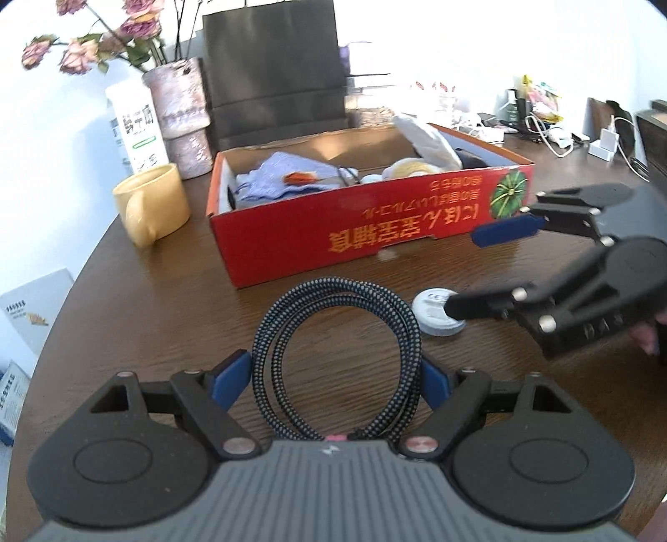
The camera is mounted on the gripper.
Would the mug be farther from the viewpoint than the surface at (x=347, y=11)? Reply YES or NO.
NO.
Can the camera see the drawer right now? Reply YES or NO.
NO.
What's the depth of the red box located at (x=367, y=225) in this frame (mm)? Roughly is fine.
252
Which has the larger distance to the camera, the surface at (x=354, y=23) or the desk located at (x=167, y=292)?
surface at (x=354, y=23)
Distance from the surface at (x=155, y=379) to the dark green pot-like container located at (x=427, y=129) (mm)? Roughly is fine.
Not in the image.
